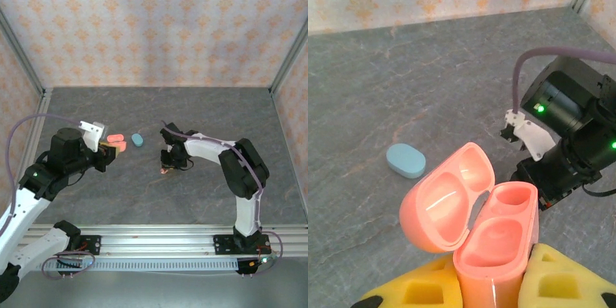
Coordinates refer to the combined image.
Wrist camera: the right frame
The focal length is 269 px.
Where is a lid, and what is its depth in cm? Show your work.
Position in the image: (439, 203)
Edge pixels: (427, 176), (469, 218)
Span in pixels = sqrt((469 - 427)^2 + (218 - 176)^2) = 59 px
Actual span: about 1.9 cm
Distance = focal length * actual span / span in pixels = 269 * 1.9 / 59 = 8.7 cm
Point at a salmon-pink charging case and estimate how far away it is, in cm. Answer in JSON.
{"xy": [495, 231], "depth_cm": 8.8}
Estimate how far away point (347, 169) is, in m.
0.386
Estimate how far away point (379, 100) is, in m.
0.463
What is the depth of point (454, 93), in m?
0.514
